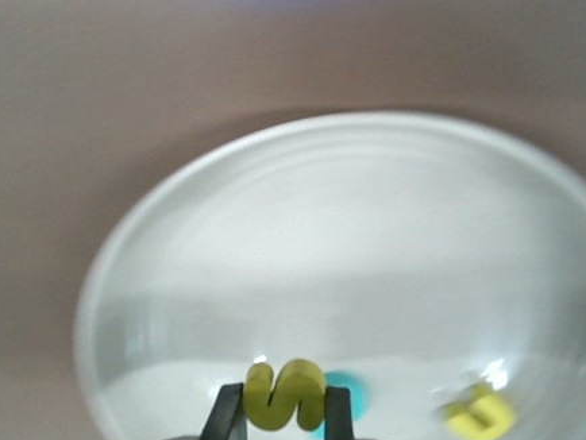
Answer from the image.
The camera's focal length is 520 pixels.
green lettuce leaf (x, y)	No green lettuce leaf visible
